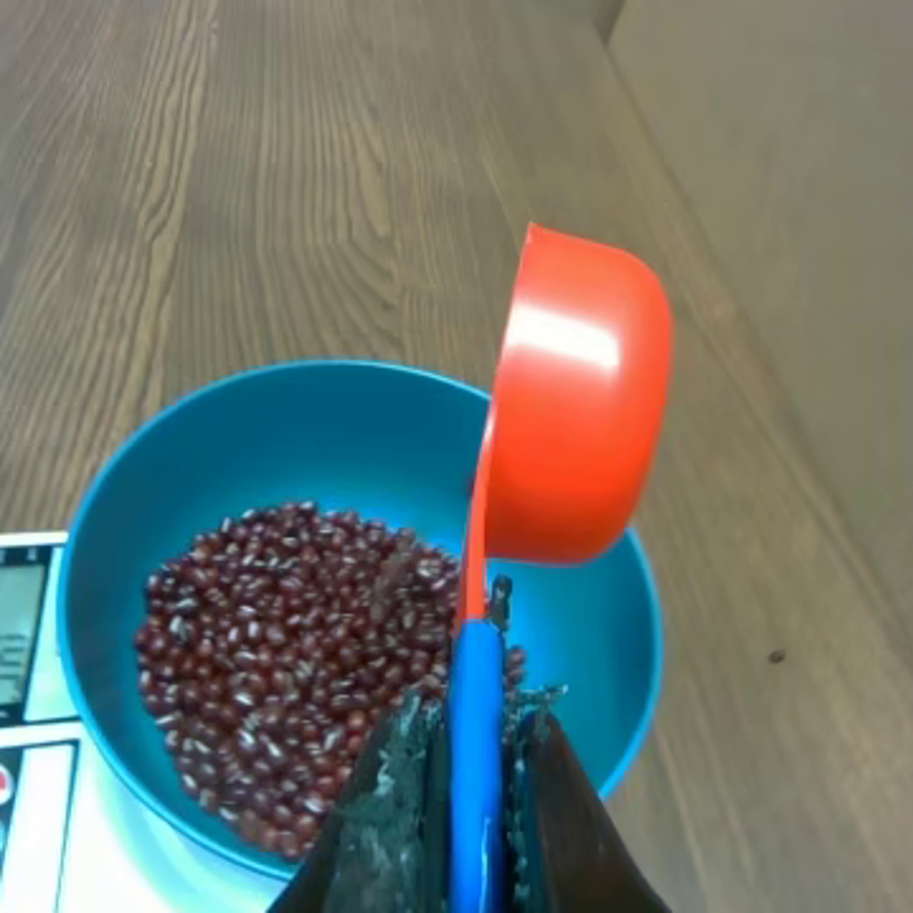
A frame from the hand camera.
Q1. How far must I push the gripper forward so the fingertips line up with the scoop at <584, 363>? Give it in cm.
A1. About 5.1 centimeters.

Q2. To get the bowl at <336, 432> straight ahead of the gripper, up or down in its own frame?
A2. Down.

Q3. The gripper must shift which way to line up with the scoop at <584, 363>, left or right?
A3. Right.

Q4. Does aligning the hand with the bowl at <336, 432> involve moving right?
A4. No.

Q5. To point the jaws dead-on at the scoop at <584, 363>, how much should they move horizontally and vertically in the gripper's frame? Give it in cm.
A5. 1.4 centimeters to the right; 3.0 centimeters up.

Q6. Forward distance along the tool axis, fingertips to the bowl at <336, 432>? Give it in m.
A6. About 0.198 meters.

